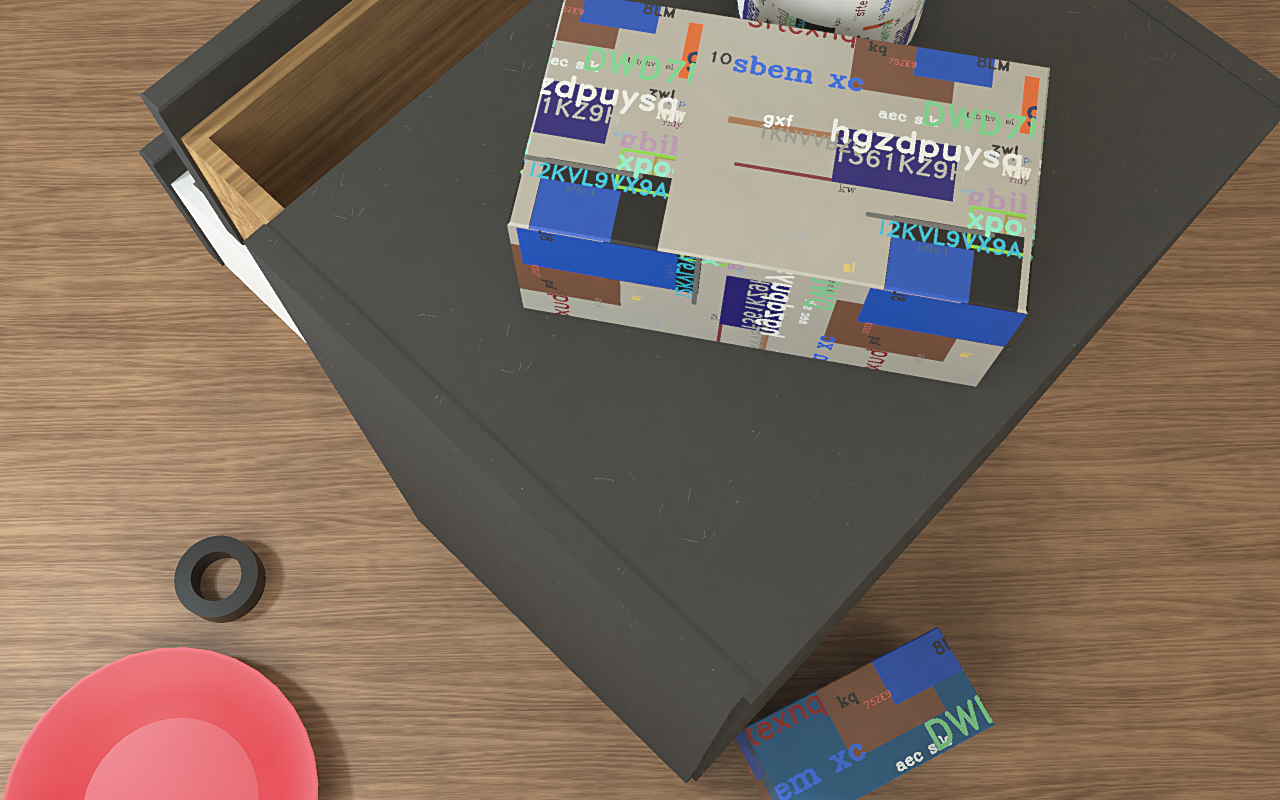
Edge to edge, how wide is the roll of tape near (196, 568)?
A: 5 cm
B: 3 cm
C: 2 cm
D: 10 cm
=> A: 5 cm
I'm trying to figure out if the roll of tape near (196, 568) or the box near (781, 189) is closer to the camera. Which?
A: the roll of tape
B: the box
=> B: the box
